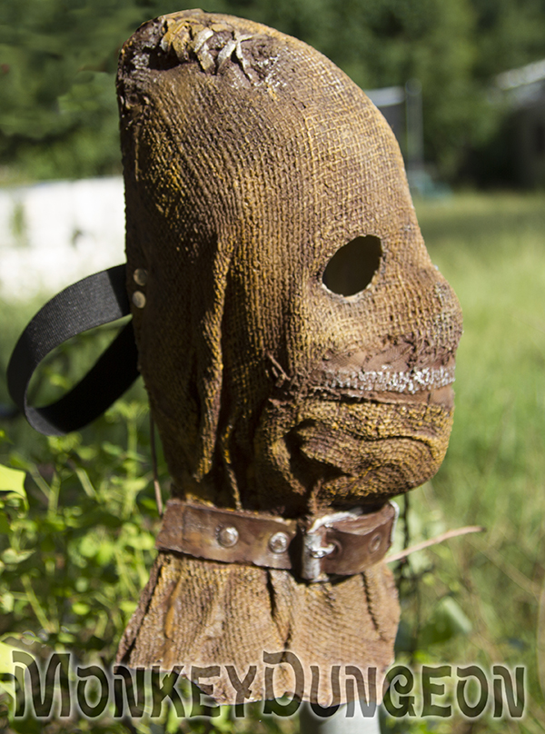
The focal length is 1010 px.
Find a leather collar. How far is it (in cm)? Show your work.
Pixel: (281, 539)
Edges: (159, 531), (390, 544)
Span in the image = sqrt((390 - 159)^2 + (544 - 531)^2) = 231 px
Real span: about 14.7 cm
Depth = focal length * real span / span in the image = 1010 * 14.7 / 231 = 64.3 cm
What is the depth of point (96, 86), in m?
0.87
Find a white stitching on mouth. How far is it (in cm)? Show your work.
Pixel: (391, 380)
Edges: (323, 382), (453, 378)
Span in the image = sqrt((453 - 323)^2 + (382 - 378)^2) = 130 px
Real span: about 7.8 cm
Depth = focal length * real span / span in the image = 1010 * 7.8 / 130 = 60.6 cm
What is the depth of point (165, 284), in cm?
61.5
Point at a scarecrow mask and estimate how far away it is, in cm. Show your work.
Pixel: (276, 349)
Edges: (249, 22), (298, 692)
Span in the image = sqrt((298 - 249)^2 + (692 - 22)^2) = 672 px
Real span: about 40.5 cm
Depth = focal length * real span / span in the image = 1010 * 40.5 / 672 = 60.9 cm
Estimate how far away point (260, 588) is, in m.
0.65
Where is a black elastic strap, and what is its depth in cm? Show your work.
Pixel: (65, 326)
Edges: (44, 431), (116, 266)
Span in the image = sqrt((116 - 44)^2 + (431 - 266)^2) = 180 px
Real span: about 11.6 cm
Depth = focal length * real span / span in the image = 1010 * 11.6 / 180 = 65.1 cm
